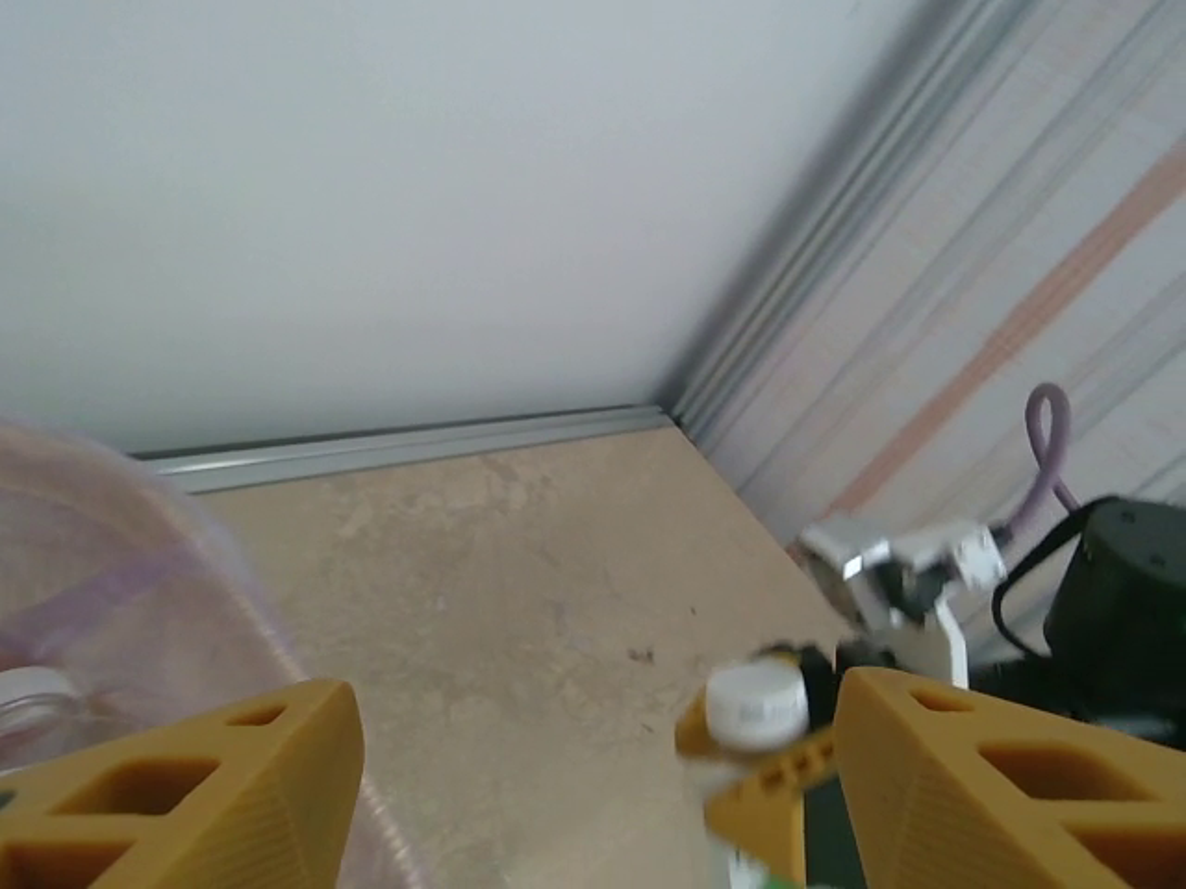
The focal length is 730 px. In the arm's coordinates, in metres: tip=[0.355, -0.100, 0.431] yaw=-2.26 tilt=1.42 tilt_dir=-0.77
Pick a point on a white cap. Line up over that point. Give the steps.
White cap: at (755, 699)
Spot straight below the gripper: below the picture
Error right in the picture ≈ 0.136 m
Error up in the picture ≈ 0.118 m
Picture right, in the arm's axes = (cos(yaw), sin(yaw)) = (cos(-2.26), sin(-2.26)) = (-0.636, -0.772)
Picture up, in the arm's axes = (-sin(yaw), cos(yaw)) = (0.772, -0.636)
Move = error right · picture right + error up · picture up = 0.136 · (-0.636, -0.772) + 0.118 · (0.772, -0.636) = (0.005, -0.180) m
Target = tip + move = (0.355, -0.100) + (0.005, -0.180) = (0.360, -0.280) m
Length of the move = √(0.005² + (-0.180)²) = 0.180 m
Lined up to begin with (within 0.02 m)? 0.180 ≥ 0.02, so no
